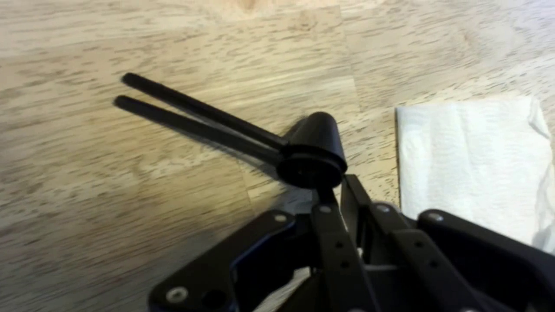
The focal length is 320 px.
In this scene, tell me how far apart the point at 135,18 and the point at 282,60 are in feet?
0.234

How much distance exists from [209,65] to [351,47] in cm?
8.5

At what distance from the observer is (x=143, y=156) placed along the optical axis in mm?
144

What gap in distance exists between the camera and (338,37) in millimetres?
182

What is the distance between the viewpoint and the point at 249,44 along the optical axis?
162 mm

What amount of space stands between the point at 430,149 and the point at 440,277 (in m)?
0.148

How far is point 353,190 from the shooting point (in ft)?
0.495

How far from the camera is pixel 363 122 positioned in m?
0.192

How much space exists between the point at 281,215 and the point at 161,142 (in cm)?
6.8

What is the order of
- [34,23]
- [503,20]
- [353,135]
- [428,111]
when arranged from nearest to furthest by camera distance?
[34,23] < [353,135] < [428,111] < [503,20]

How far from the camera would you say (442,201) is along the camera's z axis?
22.0 cm

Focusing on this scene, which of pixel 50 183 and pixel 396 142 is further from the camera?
pixel 396 142

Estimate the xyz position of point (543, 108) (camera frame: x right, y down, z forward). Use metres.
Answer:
(0.214, -0.040, 0.259)

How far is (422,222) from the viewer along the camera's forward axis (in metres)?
0.120

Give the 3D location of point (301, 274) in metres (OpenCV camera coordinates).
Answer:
(0.012, 0.066, 0.180)

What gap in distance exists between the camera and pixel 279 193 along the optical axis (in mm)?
172

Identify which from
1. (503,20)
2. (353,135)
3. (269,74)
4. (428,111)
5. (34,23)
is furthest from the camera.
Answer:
(503,20)

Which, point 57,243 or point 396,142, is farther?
point 396,142

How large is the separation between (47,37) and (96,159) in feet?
0.172

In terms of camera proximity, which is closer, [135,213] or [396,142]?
[135,213]

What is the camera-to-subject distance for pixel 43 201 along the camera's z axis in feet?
0.427

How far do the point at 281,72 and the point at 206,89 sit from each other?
41 mm

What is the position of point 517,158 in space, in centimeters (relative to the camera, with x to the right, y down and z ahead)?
(18.5, 0.0, 24.9)
